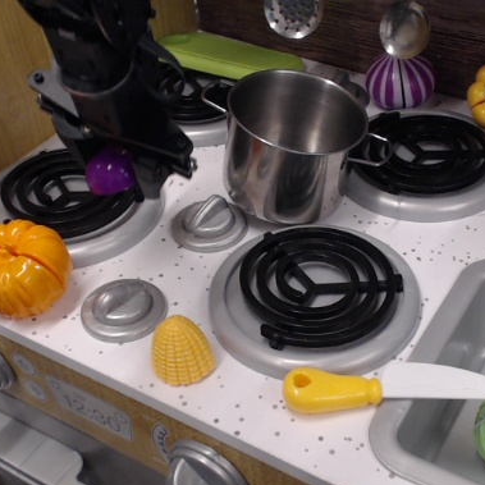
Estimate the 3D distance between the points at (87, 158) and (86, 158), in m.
0.002
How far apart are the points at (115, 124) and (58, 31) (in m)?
0.07
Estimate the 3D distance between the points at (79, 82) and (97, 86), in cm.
0.9
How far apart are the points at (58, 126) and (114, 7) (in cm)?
12.4
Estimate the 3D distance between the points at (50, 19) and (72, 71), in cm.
3.3
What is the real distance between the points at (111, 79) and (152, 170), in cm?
6.6
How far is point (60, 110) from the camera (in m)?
0.45
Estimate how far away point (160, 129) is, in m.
0.43
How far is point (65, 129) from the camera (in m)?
0.45
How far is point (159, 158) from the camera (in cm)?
44.0
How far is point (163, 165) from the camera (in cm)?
45.0
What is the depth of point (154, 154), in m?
0.44
